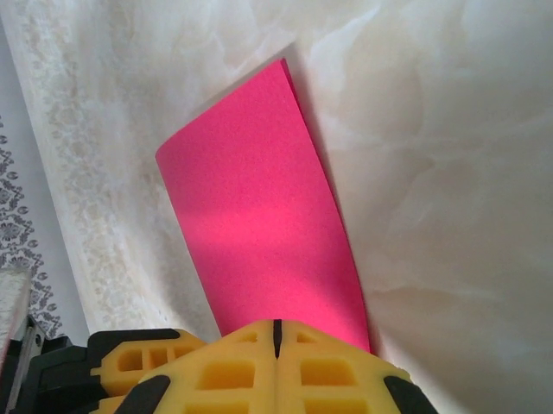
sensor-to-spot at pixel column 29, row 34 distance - 365 mm
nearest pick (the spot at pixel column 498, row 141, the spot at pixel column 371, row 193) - the spot at pixel column 498, row 141
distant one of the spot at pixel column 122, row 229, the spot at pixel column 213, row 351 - the spot at pixel column 122, row 229
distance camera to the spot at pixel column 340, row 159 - 89 mm
